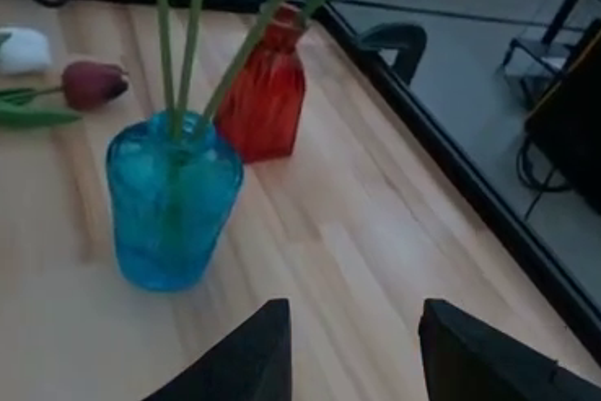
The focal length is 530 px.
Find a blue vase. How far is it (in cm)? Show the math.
Pixel: (173, 173)
Opposite edges: (113, 202), (233, 202)
Apparent size = 233 − 113 = 120 px
Actual size ≈ 6.0 cm
Depth = focal length × actual size / apparent size = 530 × 6.0 / 120 = 26.5 cm
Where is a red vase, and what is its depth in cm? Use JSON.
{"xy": [258, 116], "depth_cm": 38.4}
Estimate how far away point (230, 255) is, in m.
0.337
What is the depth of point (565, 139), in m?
2.230
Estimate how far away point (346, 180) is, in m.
0.428
